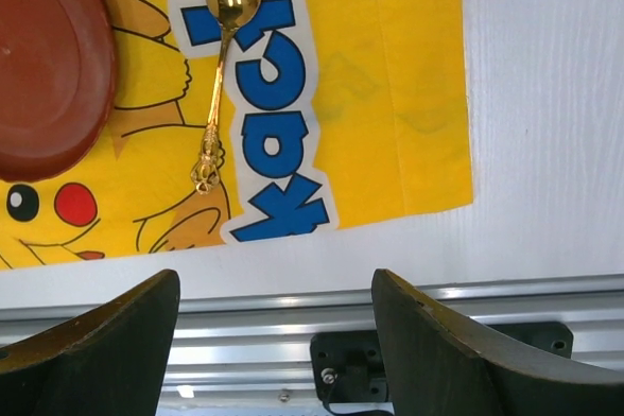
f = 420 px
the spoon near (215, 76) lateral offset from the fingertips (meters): left by 0.04
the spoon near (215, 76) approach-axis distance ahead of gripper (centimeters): 16
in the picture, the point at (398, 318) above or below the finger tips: below
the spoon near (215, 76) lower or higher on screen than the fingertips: higher
